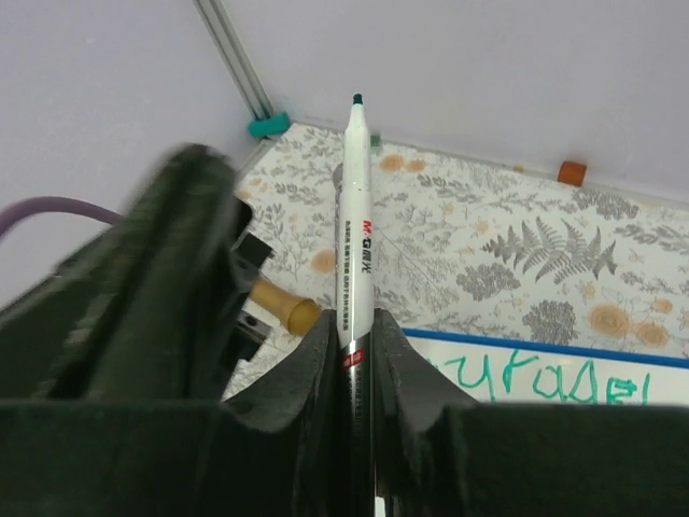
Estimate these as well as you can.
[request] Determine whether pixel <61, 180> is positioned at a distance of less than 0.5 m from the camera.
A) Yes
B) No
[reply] B
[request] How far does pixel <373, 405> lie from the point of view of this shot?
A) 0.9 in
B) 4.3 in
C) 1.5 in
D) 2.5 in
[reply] B
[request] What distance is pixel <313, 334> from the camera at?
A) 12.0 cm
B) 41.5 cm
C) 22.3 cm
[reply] A
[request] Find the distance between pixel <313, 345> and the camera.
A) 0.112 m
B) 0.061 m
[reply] A
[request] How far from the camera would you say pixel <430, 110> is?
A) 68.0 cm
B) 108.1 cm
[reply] A
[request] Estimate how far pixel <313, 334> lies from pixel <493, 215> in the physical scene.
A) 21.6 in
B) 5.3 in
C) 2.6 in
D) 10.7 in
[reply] A
